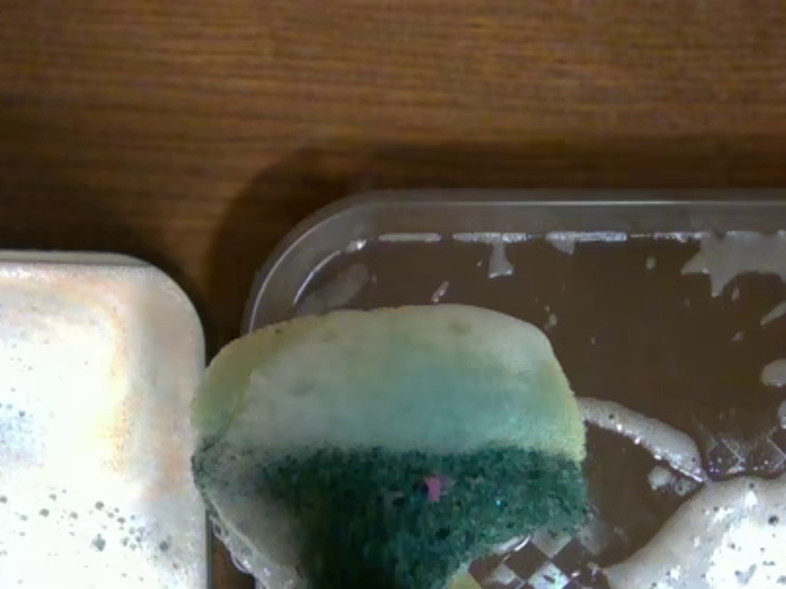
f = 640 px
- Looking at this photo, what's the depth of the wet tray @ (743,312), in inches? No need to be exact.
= 9
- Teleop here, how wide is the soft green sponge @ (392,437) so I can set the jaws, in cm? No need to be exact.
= 5
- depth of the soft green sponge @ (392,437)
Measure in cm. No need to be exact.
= 8
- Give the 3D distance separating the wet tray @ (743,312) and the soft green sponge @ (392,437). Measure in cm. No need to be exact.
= 19
